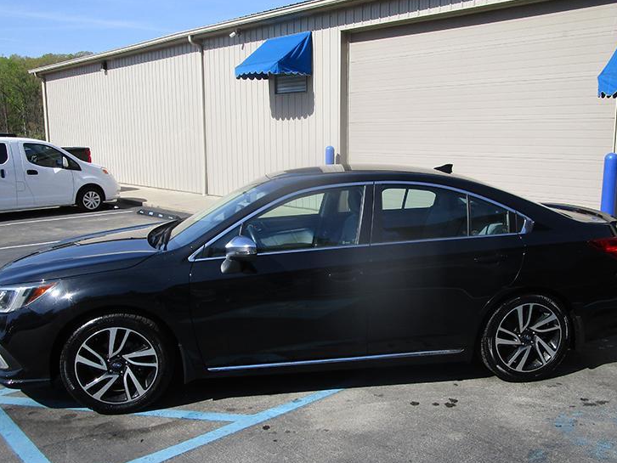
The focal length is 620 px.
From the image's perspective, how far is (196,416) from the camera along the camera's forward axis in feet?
13.6

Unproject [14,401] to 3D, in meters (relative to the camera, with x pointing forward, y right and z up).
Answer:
(4.49, -2.08, -1.21)

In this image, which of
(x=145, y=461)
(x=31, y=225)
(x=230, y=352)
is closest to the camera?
(x=145, y=461)

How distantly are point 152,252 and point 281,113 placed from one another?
1045cm

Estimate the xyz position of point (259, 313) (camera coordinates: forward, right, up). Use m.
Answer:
(4.20, -0.33, -0.55)

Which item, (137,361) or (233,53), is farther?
(233,53)

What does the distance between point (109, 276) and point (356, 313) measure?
1659 millimetres

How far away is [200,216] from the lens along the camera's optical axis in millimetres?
4924

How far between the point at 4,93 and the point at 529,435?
5938 cm

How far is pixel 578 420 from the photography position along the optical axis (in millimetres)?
3997

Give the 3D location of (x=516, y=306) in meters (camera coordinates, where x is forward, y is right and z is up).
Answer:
(4.52, 1.53, -0.55)

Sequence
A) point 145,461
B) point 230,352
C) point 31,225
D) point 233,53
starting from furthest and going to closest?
1. point 233,53
2. point 31,225
3. point 230,352
4. point 145,461

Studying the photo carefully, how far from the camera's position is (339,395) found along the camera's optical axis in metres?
4.44

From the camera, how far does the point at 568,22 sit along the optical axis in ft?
30.0

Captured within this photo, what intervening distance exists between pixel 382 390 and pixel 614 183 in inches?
226

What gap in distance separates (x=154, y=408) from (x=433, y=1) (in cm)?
884

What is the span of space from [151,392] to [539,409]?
2613mm

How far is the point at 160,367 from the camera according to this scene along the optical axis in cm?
417

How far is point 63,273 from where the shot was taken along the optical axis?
162 inches

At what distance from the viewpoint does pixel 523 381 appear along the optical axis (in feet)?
15.2

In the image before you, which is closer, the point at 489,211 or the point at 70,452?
the point at 70,452

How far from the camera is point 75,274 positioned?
410 cm

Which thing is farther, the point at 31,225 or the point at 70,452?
the point at 31,225
